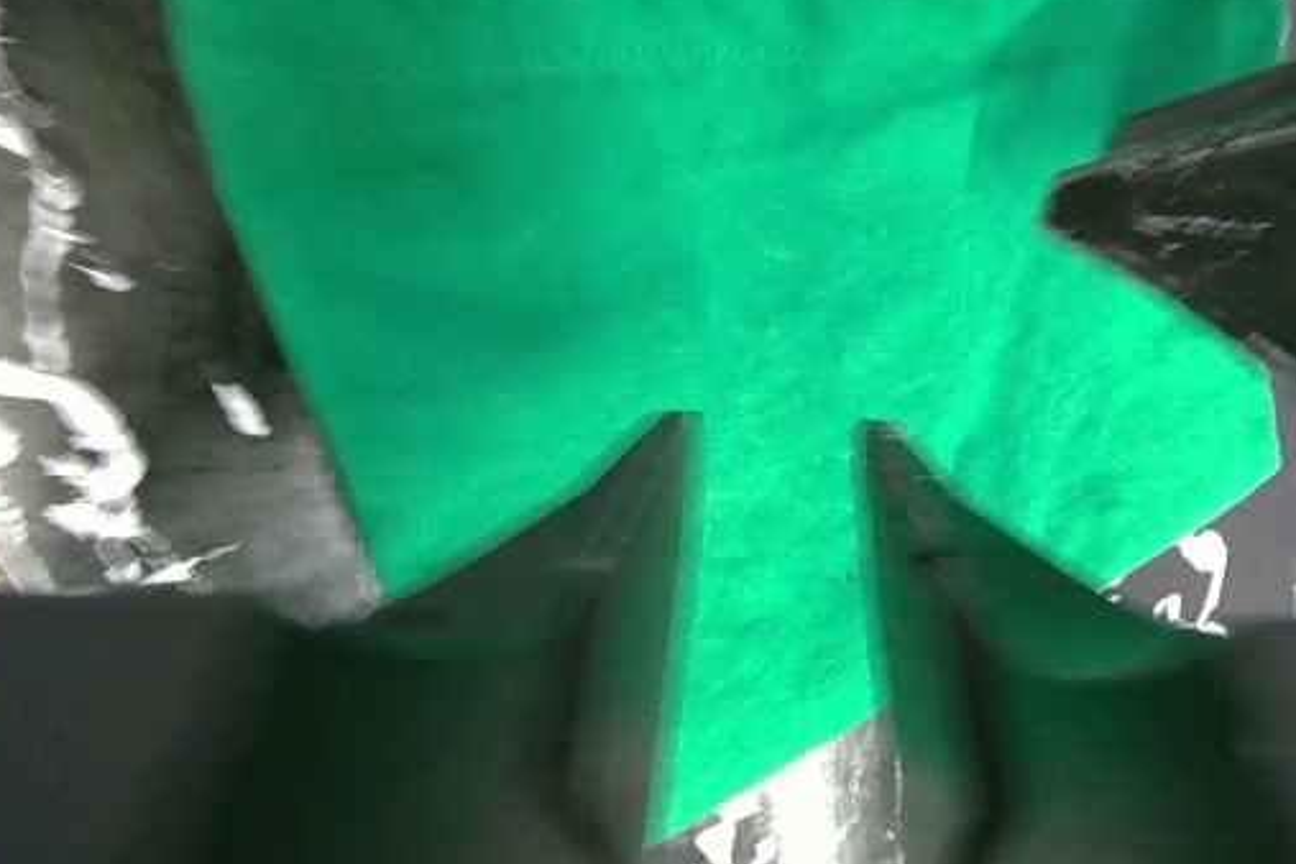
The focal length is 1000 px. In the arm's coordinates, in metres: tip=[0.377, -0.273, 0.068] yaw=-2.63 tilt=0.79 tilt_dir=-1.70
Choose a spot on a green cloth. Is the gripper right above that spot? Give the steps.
Green cloth: at (650, 57)
Where the gripper would land: (673, 384)
Gap right in the image ≈ -0.007 m
Gap up in the image ≈ 0.057 m
Image right, in the arm's axes = (cos(yaw), sin(yaw)) = (cos(-2.63), sin(-2.63)) = (-0.872, -0.490)
Image up, in the arm's axes = (-sin(yaw), cos(yaw)) = (0.490, -0.872)
Move = gap right × image right + gap up × image up = -0.007 × (-0.872, -0.490) + 0.057 × (0.490, -0.872) = (0.034, -0.046) m
Target = tip + move = (0.377, -0.273) + (0.034, -0.046) = (0.411, -0.319) m
Distance to move = √(0.034² + (-0.046)²) = 0.057 m
Lined up (within 0.02 m)? 0.057 ≥ 0.02, so no
